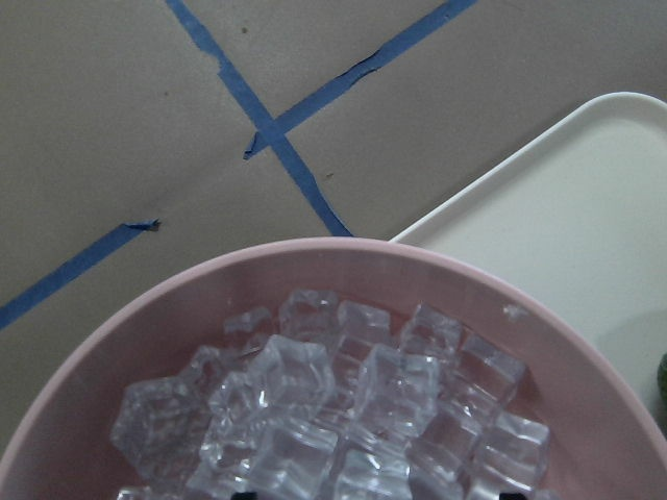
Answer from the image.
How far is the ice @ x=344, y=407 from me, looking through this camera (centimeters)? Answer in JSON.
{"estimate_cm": 17.4}
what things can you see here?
a pink bowl of clear ice-like cubes, a white tray, blue tape on a brownish surface, and a bit of something dark green at the right edge.
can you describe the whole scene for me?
a round pink bowl filled with clear, ice-like cubes sits in the foreground, with part of a white tray to its right. behind them is a plain brownish surface marked with strips of blue tape that cross each other, and some of the tape is torn or peeling. a bit of something dark green just shows at the right edge.
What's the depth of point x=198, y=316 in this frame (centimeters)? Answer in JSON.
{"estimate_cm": 17.1}
